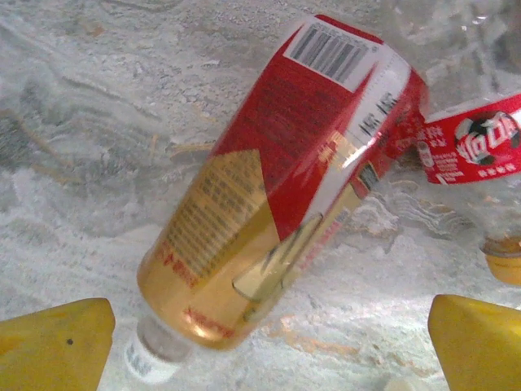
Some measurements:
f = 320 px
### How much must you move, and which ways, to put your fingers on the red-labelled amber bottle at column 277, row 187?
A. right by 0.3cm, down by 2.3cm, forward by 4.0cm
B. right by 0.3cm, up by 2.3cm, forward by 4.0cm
B

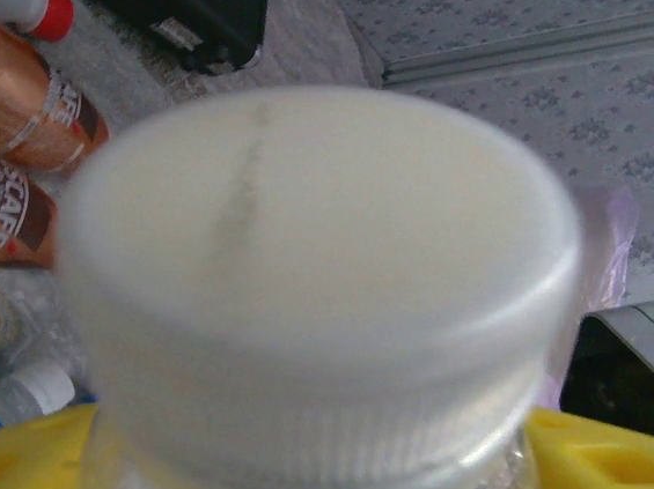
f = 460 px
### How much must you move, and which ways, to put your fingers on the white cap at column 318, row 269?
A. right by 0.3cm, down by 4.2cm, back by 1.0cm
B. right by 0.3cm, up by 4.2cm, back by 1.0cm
B

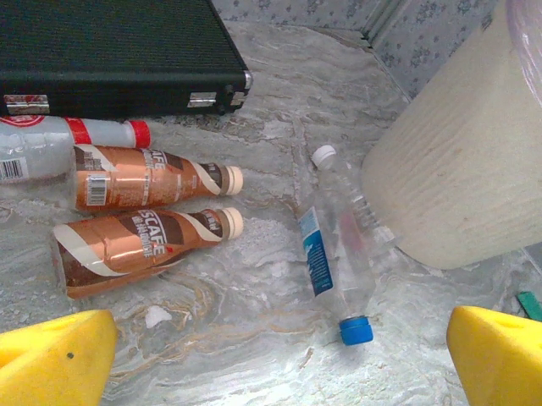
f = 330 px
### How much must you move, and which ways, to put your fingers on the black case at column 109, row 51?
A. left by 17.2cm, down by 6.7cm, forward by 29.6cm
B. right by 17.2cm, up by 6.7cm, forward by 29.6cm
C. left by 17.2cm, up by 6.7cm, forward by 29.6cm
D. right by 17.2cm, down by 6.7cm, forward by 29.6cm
C

